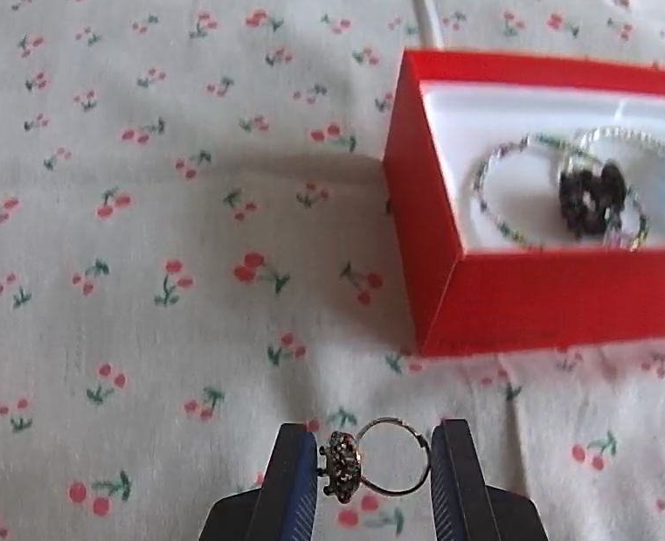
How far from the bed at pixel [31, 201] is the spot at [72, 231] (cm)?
Looks like 2.8 cm.
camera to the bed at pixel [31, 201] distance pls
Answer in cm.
I'd estimate 23.8 cm.
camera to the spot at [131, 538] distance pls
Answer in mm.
Roughly 169 mm.
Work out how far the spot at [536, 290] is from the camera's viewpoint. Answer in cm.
18.4 cm.
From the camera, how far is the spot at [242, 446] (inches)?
7.4 in.
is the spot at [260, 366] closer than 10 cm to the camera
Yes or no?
no
